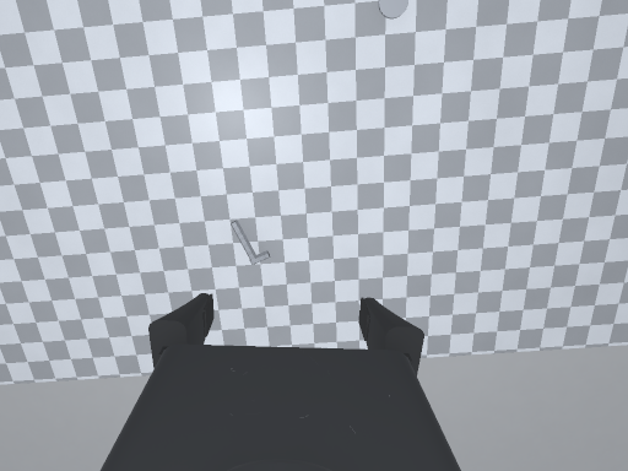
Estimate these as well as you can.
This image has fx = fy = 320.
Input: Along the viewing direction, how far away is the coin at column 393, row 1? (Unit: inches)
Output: roughly 7.9 in
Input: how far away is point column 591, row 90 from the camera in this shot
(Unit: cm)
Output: roughly 23.2 cm
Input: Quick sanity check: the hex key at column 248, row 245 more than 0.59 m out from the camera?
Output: no
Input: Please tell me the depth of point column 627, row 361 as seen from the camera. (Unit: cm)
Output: roughly 130.6 cm
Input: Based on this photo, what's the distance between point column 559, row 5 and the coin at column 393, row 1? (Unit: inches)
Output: roughly 4.2 in
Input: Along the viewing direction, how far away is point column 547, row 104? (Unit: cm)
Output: roughly 23.3 cm
